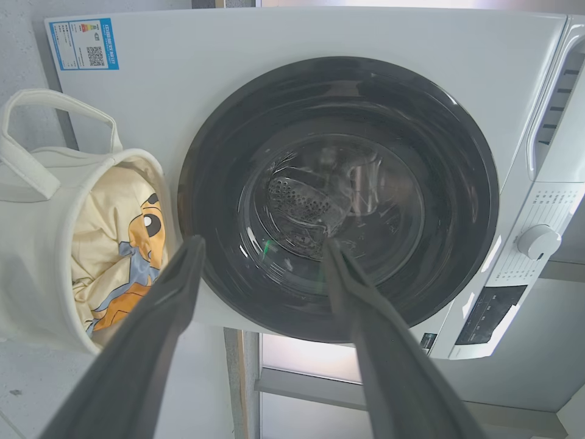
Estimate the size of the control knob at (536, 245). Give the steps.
Physical size ≈ 5.5 cm
Edges: (527, 256), (551, 228)
Size in pixels = √((551 - 527)² + (256 - 228)²) = 37 px
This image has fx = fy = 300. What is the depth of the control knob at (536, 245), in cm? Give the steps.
Depth = focal length · physical size / size in pixels = 300 · 5.5 / 37 = 44.6 cm
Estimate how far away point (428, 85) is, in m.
0.368
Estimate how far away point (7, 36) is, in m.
0.428
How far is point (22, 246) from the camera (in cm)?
31.6
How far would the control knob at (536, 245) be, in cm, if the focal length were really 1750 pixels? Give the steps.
Depth = focal length · physical size / size in pixels = 1750 · 5.5 / 37 = 260.1 cm
